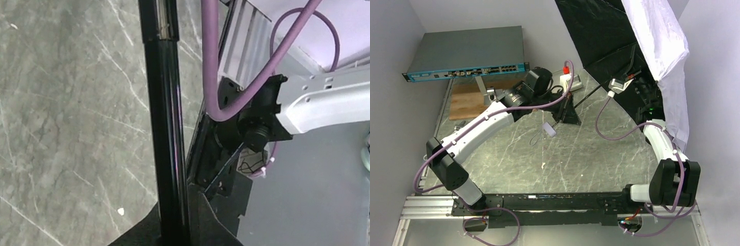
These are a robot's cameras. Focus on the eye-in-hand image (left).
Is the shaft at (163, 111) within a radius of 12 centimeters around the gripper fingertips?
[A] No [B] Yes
[B] Yes
